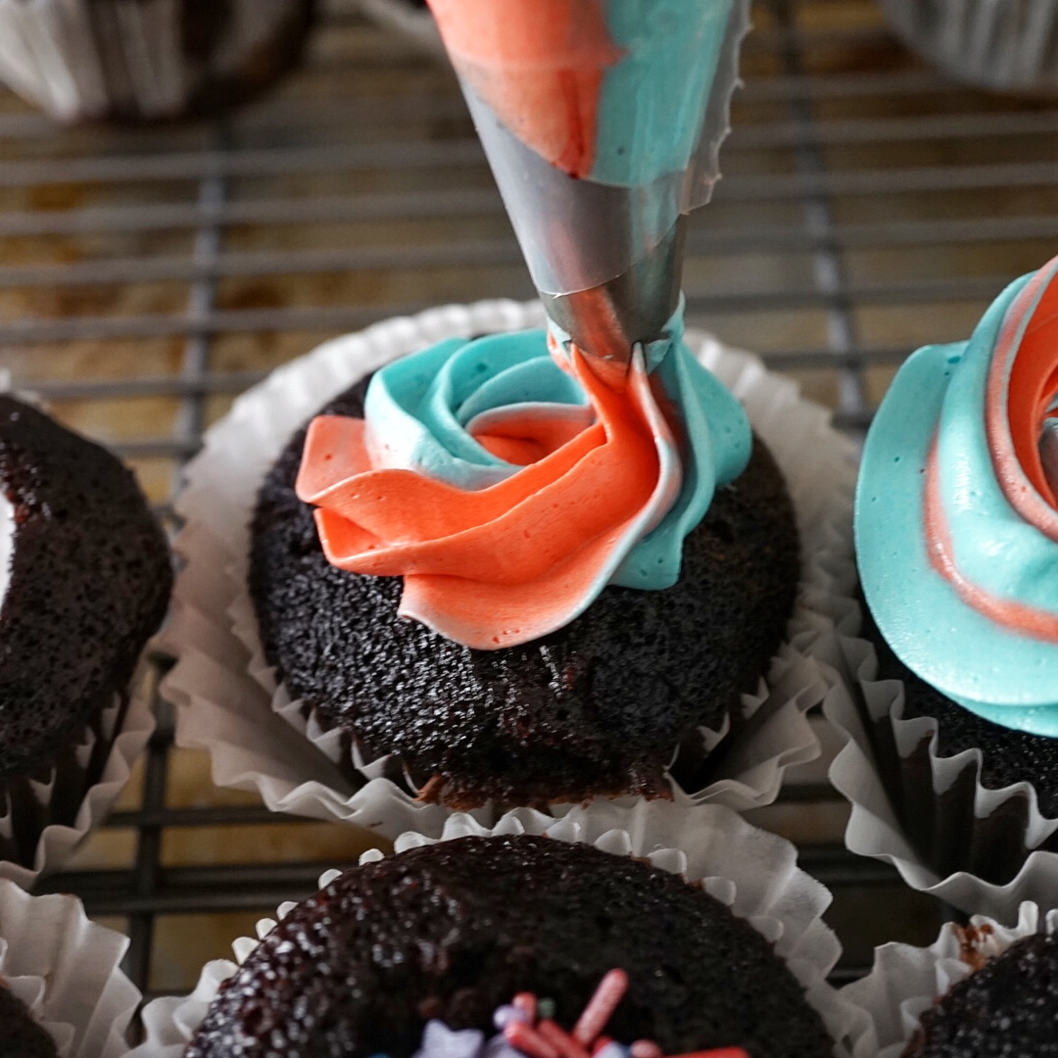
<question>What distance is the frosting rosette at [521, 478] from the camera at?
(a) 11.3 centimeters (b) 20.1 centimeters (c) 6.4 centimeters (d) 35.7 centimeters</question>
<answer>(b) 20.1 centimeters</answer>
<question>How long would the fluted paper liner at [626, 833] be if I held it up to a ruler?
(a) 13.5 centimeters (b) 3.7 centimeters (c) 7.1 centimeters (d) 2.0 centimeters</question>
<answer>(c) 7.1 centimeters</answer>
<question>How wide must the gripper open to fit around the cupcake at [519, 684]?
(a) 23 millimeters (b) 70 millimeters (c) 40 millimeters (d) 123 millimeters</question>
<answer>(b) 70 millimeters</answer>
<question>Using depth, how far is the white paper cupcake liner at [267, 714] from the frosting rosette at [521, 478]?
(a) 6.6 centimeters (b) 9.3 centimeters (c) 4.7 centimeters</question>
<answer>(c) 4.7 centimeters</answer>
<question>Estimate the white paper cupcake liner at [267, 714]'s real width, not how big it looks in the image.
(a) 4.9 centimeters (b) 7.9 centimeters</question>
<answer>(b) 7.9 centimeters</answer>
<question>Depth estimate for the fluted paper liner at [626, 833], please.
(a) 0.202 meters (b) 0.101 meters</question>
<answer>(a) 0.202 meters</answer>
